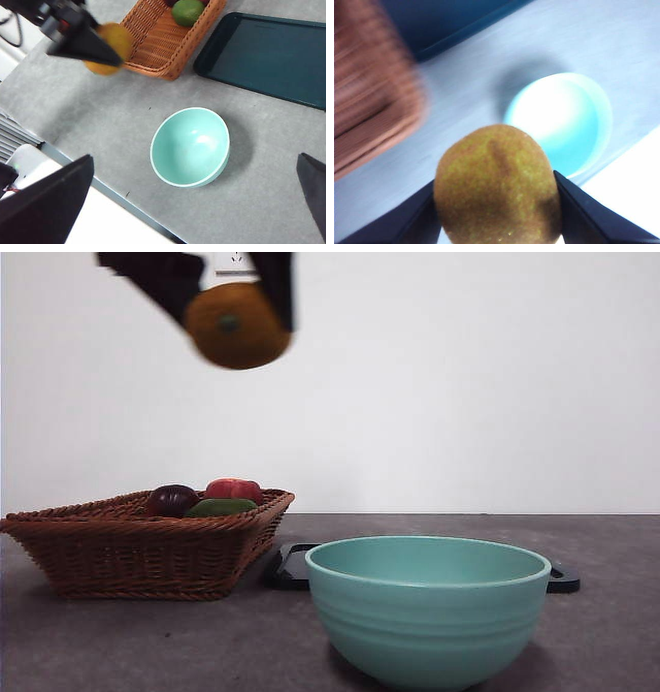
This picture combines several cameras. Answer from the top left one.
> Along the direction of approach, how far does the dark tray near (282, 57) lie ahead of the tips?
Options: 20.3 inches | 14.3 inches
14.3 inches
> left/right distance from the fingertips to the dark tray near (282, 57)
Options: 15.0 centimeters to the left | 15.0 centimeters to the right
15.0 centimeters to the right
